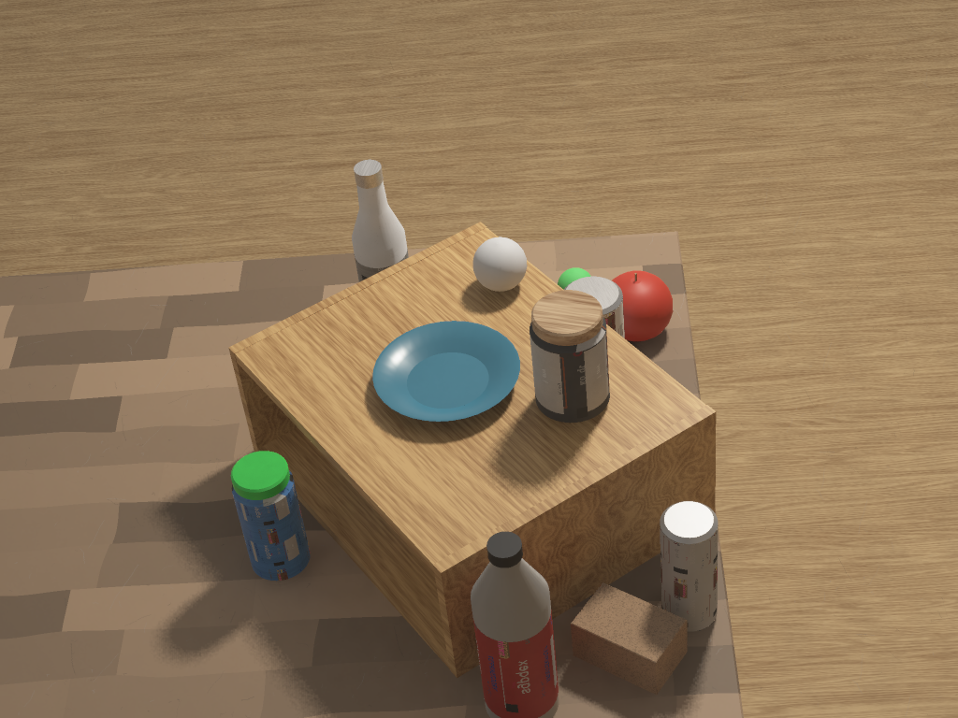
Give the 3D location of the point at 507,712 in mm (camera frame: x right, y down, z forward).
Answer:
(26, 322, 1565)

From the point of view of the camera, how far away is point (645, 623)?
1.60m

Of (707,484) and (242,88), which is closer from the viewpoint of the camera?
(707,484)

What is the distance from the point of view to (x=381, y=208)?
1885mm

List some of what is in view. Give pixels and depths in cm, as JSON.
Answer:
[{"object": "jar", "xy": [570, 356], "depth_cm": 159.2}, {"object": "plate", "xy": [446, 370], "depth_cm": 172.3}]

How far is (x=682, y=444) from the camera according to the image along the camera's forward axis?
1.65 meters

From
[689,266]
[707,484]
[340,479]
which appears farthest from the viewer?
[689,266]

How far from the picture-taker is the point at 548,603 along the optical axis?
1498mm

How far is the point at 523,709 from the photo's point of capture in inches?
61.35

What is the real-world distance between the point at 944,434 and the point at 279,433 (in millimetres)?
1329

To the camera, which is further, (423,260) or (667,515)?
(423,260)

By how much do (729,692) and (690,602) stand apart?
0.292 ft

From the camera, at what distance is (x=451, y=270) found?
1.85 m

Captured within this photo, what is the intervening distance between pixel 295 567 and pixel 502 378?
0.28 meters

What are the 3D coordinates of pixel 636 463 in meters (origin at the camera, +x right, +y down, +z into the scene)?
(0.148, 0.098, 1.619)

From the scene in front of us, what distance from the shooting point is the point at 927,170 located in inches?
130.10

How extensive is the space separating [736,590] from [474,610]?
1162mm

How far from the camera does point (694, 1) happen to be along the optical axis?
12.584 feet
